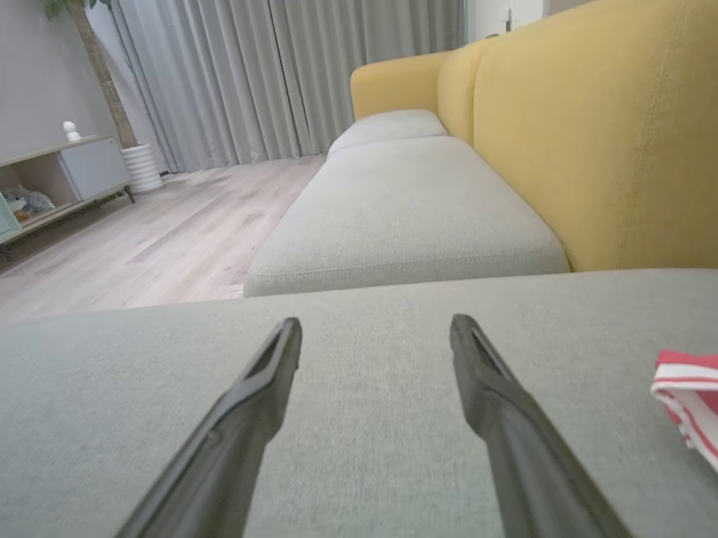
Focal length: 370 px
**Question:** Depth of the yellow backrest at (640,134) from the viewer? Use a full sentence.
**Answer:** The distance between the lens and the yellow backrest at (640,134) is 45.3 cm.

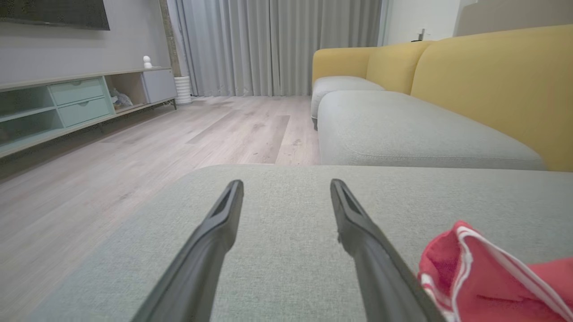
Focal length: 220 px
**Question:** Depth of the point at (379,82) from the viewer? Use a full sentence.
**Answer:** The distance between the lens and the point at (379,82) is 202.1 cm.

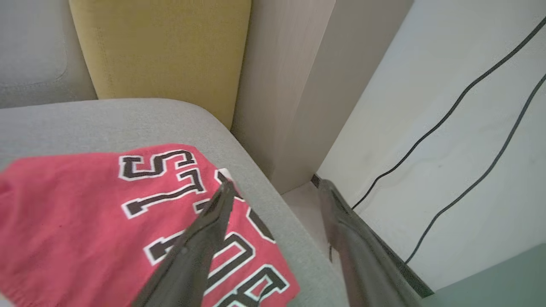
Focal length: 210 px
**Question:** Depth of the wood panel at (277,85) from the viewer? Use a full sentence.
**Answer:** The distance between the lens and the wood panel at (277,85) is 46.9 cm.

